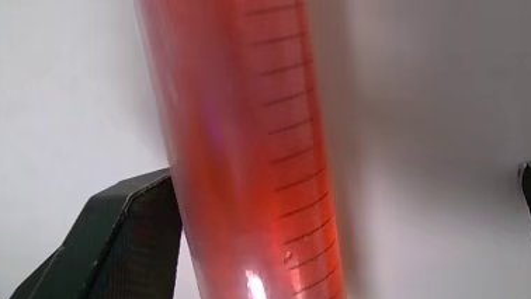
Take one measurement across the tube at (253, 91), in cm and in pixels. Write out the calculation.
Real span ~ 2.5 cm
Endpoints: (160, 116), (316, 75)
Span in pixels = sqrt((316 - 160)**2 + (116 - 75)**2) = 161 px
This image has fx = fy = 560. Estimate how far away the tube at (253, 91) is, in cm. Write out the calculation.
Depth = focal length * real span / span in pixels = 560 * 2.5 / 161 = 8.7 cm
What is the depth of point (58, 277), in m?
0.066
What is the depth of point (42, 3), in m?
0.102
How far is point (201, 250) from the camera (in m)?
0.094
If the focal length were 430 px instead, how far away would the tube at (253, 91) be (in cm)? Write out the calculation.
Depth = focal length * real span / span in pixels = 430 * 2.5 / 161 = 6.7 cm
